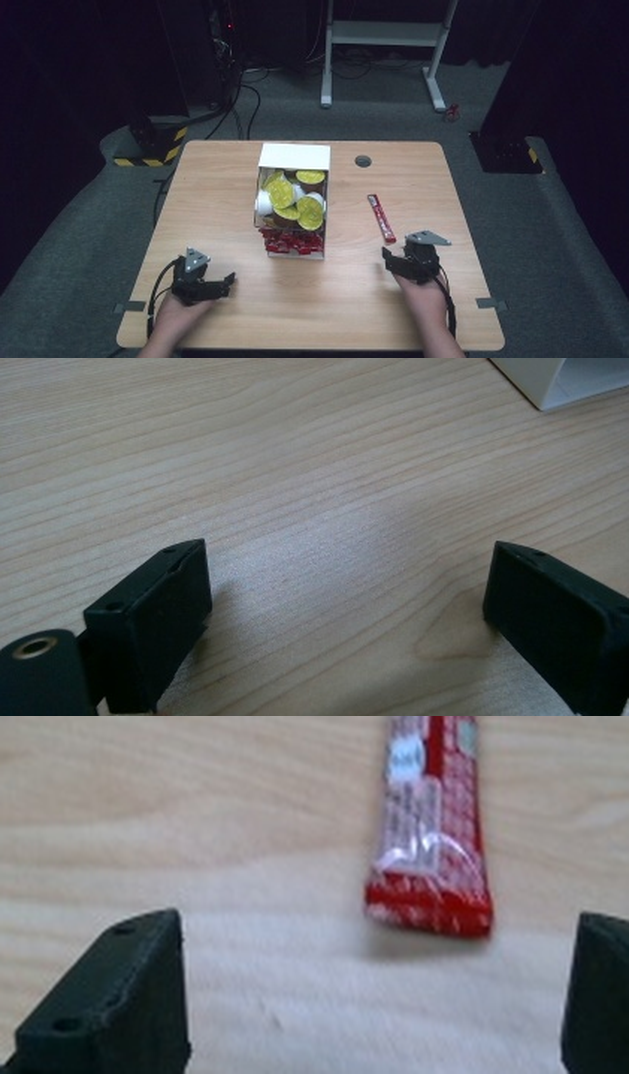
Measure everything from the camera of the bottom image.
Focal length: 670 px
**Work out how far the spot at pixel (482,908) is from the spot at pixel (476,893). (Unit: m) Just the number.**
0.003

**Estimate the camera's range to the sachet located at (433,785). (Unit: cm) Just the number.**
15.4

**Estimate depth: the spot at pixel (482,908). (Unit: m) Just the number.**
0.139

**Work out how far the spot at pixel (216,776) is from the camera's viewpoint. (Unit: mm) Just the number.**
176

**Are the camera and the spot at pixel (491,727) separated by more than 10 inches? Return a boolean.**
false

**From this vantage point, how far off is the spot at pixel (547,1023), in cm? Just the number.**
13.1

